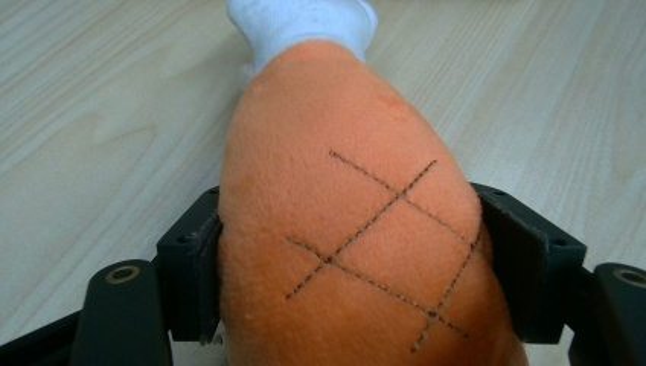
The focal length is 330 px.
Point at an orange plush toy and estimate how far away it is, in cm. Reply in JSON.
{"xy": [360, 284], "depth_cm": 6.3}
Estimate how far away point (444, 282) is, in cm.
6.7
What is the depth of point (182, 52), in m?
0.139
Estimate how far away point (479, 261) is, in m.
0.074
